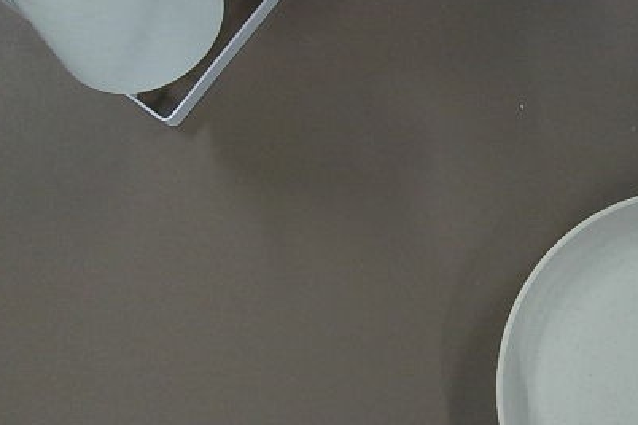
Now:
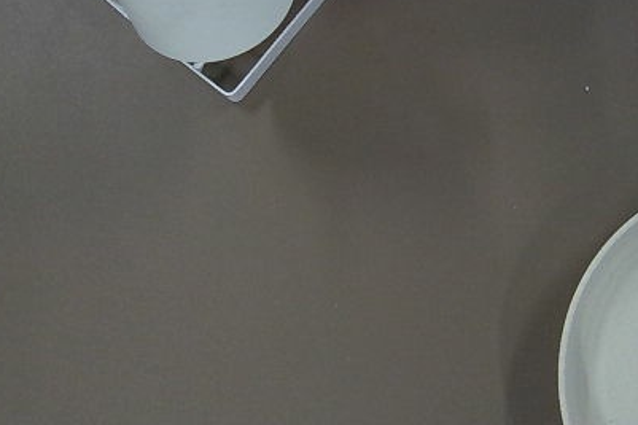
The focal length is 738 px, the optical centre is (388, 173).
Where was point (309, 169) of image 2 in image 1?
[248, 193]
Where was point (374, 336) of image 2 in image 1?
[316, 358]
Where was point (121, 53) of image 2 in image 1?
[57, 80]
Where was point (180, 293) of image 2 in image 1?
[121, 321]
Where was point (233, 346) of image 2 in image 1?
[174, 372]
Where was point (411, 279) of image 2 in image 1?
[352, 300]
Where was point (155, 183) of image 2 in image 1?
[93, 211]
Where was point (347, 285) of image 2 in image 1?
[288, 308]
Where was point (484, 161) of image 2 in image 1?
[422, 181]
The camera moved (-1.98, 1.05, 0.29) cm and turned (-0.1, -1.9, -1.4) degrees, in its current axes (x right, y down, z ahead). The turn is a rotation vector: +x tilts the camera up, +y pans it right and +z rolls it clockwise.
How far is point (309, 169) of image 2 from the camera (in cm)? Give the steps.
In image 1: (248, 193)
Lens distortion: small
Without the rotation = (248, 193) rotated by (0.1, 1.9, 1.4) degrees = (273, 188)
Parallax in x = 273 − 309 = -36 px
Pixels from centre = 273 − 388 = -115 px
Depth = (focal length × move right − pixels from centre × move ahead) / parallax = (738 × (-1.98) − (-115) × 0.29) / (-36) = (-1461.24 − (-33.35)) / (-36) = -1427.89 / (-36) = 39.7 cm
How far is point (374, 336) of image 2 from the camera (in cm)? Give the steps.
In image 1: (316, 358)
Lens distortion: small
Without the rotation = (316, 358) rotated by (0.1, 1.9, 1.4) degrees = (336, 355)
Parallax in x = 336 − 374 = -38 px
Pixels from centre = 336 − 388 = -52 px
Depth = (focal length × move right − pixels from centre × move ahead) / parallax = (738 × (-1.98) − (-52) × 0.29) / (-38) = (-1461.24 − (-15.08)) / (-38) = -1446.16 / (-38) = 38.1 cm
